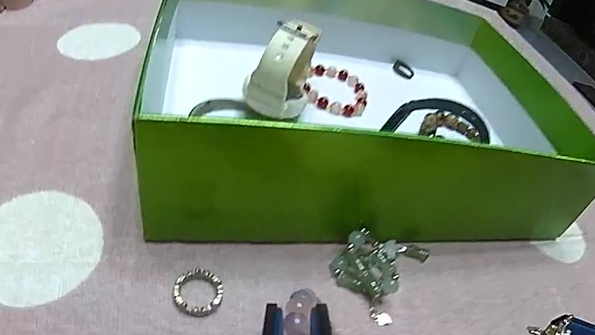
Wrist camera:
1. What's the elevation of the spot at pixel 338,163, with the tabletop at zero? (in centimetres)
about 5.7 cm
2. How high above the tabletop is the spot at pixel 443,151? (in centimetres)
about 6.9 cm
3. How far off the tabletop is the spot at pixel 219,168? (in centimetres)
about 5.1 cm
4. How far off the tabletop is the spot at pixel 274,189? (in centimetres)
about 4.0 cm
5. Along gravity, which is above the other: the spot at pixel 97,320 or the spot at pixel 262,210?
the spot at pixel 262,210
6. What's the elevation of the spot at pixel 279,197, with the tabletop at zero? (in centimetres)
about 3.5 cm
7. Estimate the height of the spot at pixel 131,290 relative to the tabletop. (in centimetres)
about 0.0 cm
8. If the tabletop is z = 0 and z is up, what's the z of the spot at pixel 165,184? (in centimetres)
about 4.0 cm
